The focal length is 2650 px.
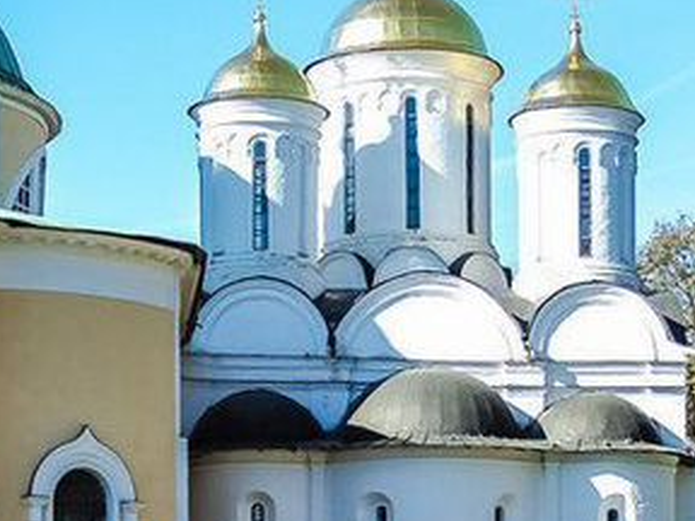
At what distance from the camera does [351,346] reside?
46840mm

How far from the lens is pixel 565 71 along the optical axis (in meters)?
51.2

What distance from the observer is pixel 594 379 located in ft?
156

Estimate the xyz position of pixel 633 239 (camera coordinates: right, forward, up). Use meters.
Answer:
(5.49, 50.90, 0.39)

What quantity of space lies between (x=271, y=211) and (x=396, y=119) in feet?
11.0

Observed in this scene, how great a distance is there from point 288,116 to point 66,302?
556 inches

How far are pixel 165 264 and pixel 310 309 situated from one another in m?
9.24

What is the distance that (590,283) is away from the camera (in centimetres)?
4791

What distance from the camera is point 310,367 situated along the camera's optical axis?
153 ft

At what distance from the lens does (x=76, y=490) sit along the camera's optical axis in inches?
1438

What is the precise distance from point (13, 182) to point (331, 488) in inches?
331

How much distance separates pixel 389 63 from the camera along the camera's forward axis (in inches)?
2021

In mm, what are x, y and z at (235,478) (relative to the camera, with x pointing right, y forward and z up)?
(-1881, 44327, -3661)

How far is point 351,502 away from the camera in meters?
44.1

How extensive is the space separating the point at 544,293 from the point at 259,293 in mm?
6219

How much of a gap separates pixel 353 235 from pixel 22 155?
12368 millimetres

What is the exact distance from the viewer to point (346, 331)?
46.9 meters

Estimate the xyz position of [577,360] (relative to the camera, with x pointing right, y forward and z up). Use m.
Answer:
(4.14, 47.62, -1.80)
